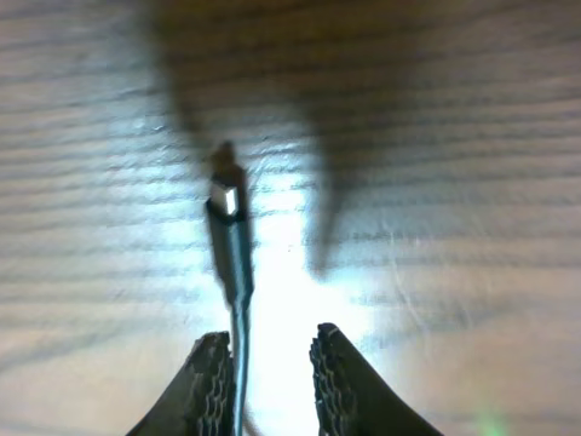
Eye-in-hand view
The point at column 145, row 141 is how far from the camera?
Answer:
roughly 8.1 centimetres
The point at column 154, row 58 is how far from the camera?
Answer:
roughly 7.1 centimetres
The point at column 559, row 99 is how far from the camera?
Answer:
roughly 8.0 centimetres
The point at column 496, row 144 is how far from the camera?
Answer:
roughly 8.5 centimetres
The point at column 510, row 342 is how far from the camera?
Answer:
roughly 12.5 centimetres
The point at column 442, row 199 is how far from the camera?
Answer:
roughly 9.3 centimetres
